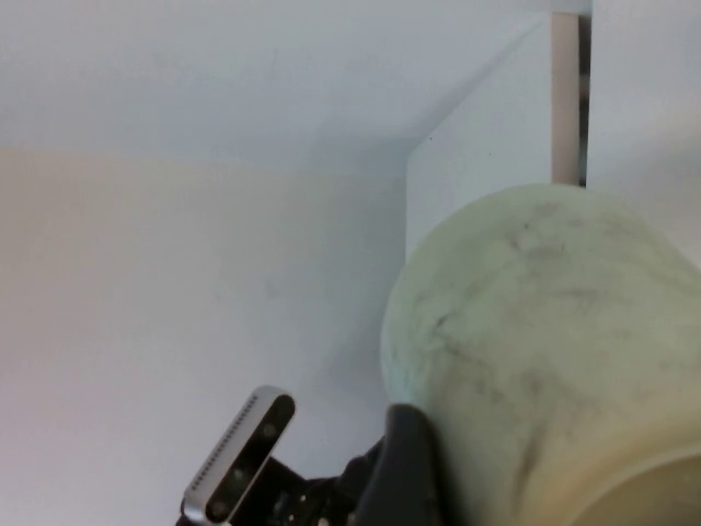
For the log: distance between point x=353, y=39 and point x=697, y=93? Reply in plain English. -> In the real scene, point x=353, y=39 and point x=697, y=93 are separated by 18.0 inches, point to point.
Is the camera more than 5 inches away from point x=613, y=506? Return a boolean. -> false
How far is point x=480, y=279 from where the picture was taken? Reply in plain English. -> In this image, the depth of point x=480, y=279 is roughly 5.1 inches.
Figure out whether point x=434, y=41 or point x=346, y=224 is nearer the camera. Reply in plain English. -> Measured from the camera, the closer of point x=346, y=224 and point x=434, y=41 is point x=434, y=41.
Could you estimate how far point x=353, y=39 is from the camera? Reply in plain English. -> The distance between the lens and point x=353, y=39 is 33.8 inches.
